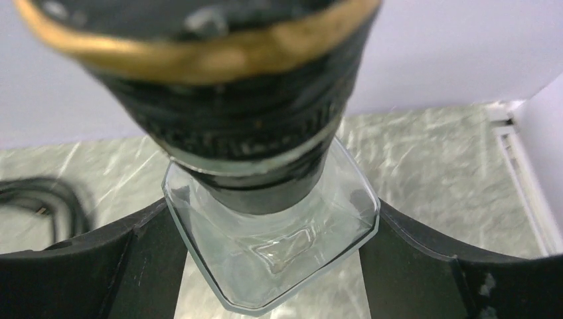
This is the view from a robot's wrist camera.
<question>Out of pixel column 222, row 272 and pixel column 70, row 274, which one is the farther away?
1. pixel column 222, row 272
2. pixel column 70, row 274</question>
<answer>1.</answer>
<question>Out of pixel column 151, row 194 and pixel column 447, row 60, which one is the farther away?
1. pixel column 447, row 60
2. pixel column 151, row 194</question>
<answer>2.</answer>
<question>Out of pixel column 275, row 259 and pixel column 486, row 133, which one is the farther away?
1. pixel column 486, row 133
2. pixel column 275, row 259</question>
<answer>1.</answer>
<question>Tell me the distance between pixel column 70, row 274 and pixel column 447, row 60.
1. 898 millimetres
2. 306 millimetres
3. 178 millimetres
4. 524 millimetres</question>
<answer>2.</answer>
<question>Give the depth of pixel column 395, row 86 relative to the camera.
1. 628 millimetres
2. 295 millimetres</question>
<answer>2.</answer>
